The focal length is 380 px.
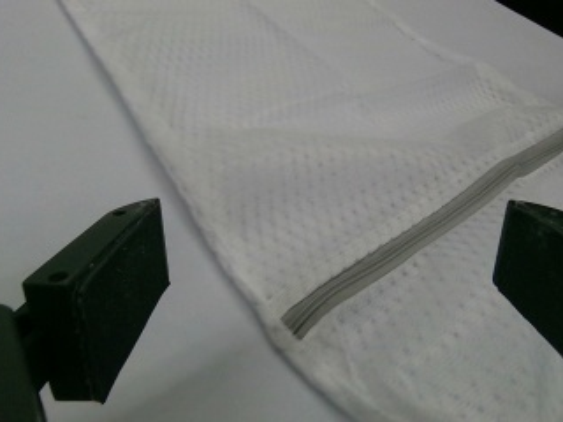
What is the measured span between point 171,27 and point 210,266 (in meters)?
0.199

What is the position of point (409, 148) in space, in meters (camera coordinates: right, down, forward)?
(0.079, -0.039, 0.234)

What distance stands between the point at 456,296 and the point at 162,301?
0.127 metres

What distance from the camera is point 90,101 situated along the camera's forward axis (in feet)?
0.688

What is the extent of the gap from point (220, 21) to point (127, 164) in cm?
16.6

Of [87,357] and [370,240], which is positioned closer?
[87,357]

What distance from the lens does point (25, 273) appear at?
0.143m

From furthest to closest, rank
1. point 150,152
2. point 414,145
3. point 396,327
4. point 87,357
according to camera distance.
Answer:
point 414,145 → point 150,152 → point 396,327 → point 87,357

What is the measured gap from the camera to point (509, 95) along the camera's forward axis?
1.025 feet

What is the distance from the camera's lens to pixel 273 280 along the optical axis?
0.157m

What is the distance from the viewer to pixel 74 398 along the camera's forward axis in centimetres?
6.9

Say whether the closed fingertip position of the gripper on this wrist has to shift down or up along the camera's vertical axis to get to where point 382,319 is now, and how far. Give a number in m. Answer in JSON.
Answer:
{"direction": "down", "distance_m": 0.037}

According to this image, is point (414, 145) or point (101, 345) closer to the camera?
point (101, 345)

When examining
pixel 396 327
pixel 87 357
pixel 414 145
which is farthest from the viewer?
pixel 414 145

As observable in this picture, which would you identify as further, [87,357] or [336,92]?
[336,92]

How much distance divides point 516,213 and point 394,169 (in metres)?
0.132

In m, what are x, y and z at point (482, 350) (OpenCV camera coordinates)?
(0.084, 0.058, 0.155)

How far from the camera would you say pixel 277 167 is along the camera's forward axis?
0.658 feet

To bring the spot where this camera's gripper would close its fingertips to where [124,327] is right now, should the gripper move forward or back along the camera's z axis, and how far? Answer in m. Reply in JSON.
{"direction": "back", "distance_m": 0.035}

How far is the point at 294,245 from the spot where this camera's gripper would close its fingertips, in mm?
58

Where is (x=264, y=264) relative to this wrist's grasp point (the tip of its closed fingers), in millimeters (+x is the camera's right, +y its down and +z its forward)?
(-20, 15, 49)

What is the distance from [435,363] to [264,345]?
6.7cm

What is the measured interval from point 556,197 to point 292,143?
0.172 metres

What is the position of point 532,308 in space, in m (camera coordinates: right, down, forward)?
(0.057, 0.022, 0.085)

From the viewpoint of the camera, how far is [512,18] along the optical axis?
0.442 meters

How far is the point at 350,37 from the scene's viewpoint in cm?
32.3

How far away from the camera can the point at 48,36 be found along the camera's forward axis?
0.241 meters
